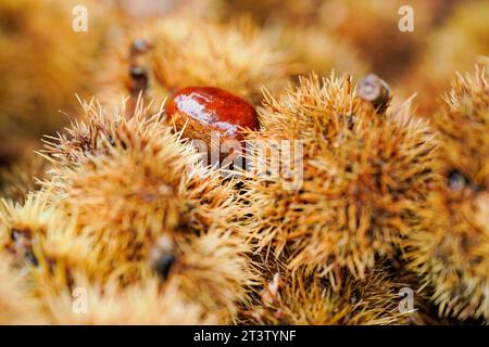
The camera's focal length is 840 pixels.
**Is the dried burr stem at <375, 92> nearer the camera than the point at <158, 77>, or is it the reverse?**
dried burr stem at <375, 92>

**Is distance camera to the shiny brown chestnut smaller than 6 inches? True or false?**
false

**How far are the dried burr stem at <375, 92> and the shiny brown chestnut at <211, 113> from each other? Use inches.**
2.0

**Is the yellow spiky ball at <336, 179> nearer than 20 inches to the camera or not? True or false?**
true

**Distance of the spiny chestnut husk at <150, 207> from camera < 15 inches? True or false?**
true

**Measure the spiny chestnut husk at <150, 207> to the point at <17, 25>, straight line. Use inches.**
5.8

